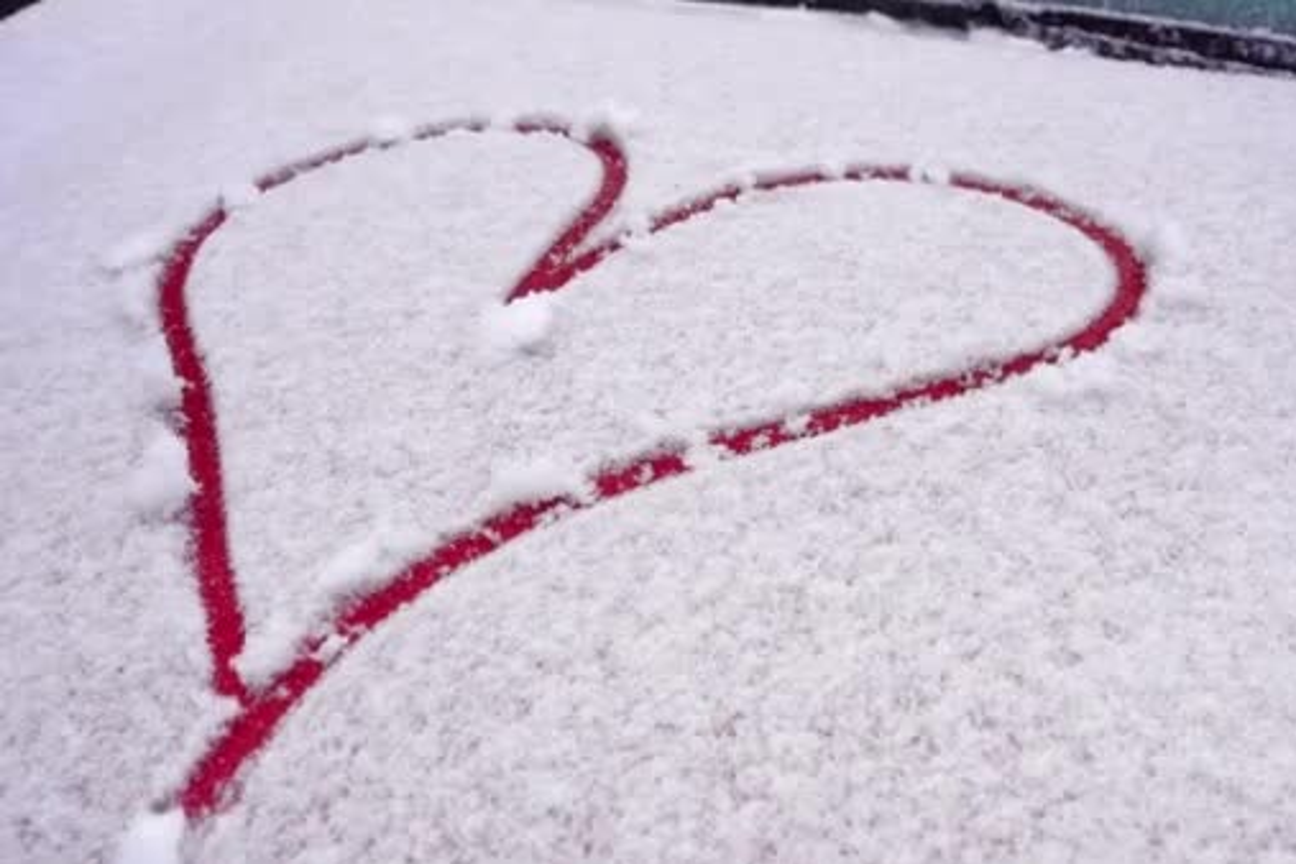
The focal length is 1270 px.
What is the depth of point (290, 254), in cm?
59.9
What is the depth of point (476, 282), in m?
0.579
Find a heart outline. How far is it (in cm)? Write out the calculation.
Pixel: (543, 509)
Opposite edges: (198, 563), (1064, 203)
Apparent size = sqrt((1064 - 198)^2 + (563 - 203)^2) = 938 px
Physical size ≈ 35.0 cm
Distance = focal length * physical size / apparent size = 1270 * 35.0 / 938 = 47.4 cm
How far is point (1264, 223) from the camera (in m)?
0.622
